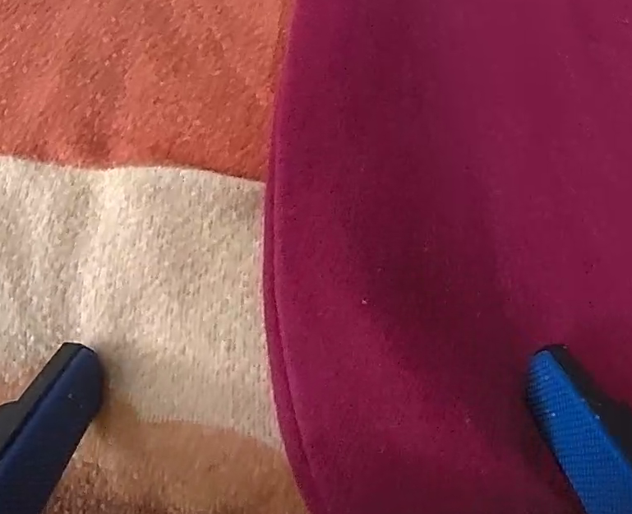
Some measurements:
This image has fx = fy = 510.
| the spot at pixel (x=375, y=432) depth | 103 mm |
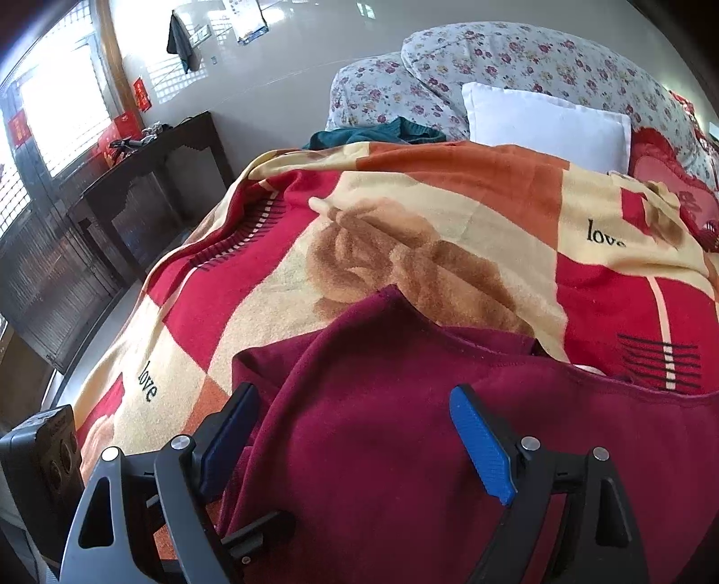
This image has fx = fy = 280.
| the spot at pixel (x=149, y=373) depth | 224 mm |
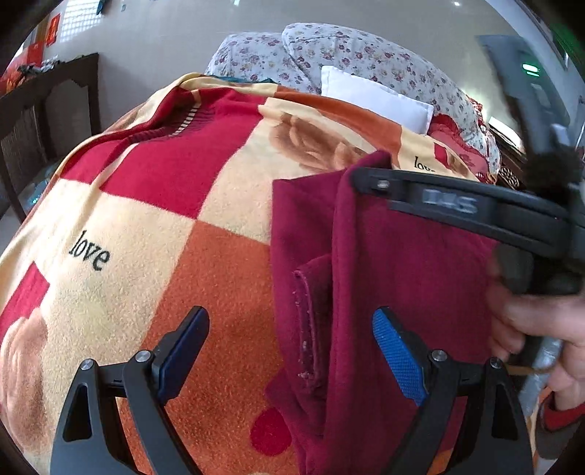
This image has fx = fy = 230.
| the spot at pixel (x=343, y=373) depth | 97 mm |
